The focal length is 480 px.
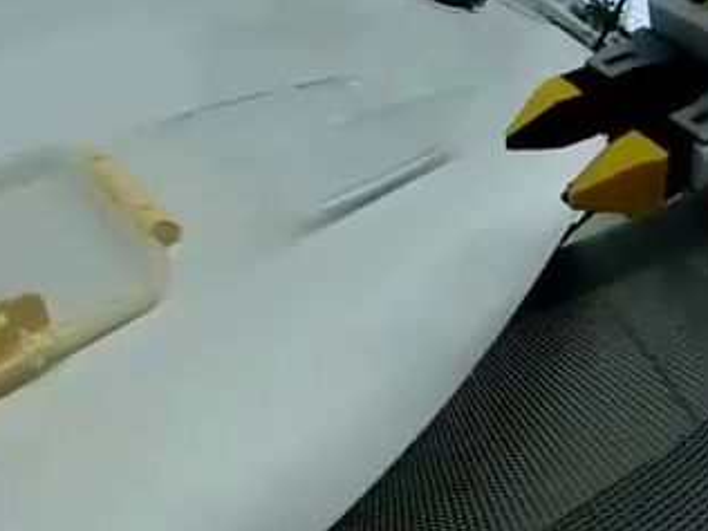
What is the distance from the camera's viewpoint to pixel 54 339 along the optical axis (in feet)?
0.459

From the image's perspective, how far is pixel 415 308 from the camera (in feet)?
0.735

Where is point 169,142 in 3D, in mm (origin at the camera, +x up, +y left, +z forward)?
(69, 97, 239)

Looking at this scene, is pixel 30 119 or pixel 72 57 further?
pixel 72 57

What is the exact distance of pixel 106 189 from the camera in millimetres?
198

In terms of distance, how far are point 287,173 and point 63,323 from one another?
5.73 inches

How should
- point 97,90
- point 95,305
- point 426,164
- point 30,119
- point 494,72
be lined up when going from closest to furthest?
point 95,305
point 30,119
point 97,90
point 426,164
point 494,72

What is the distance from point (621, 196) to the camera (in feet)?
0.546

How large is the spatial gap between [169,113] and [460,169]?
0.202 metres

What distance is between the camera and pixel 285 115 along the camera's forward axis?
0.298 meters

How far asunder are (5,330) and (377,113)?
29.6cm

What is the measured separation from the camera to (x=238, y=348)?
17.2 centimetres

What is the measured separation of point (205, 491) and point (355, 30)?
479 millimetres

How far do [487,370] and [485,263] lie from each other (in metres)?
0.075

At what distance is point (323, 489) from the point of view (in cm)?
14.9

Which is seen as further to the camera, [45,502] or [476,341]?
[476,341]

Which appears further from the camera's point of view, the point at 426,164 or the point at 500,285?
the point at 426,164

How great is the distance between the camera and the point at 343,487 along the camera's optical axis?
0.499 feet

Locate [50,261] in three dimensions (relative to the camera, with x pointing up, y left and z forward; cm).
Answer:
(0.4, 12.0, 16.3)

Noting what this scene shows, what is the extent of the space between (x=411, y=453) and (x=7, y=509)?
0.144m

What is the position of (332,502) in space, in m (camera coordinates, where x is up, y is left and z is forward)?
(-0.079, 0.004, 0.147)

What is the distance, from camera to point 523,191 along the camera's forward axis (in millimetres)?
358

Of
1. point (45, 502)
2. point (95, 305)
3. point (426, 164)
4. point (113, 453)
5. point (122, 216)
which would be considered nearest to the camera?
point (45, 502)
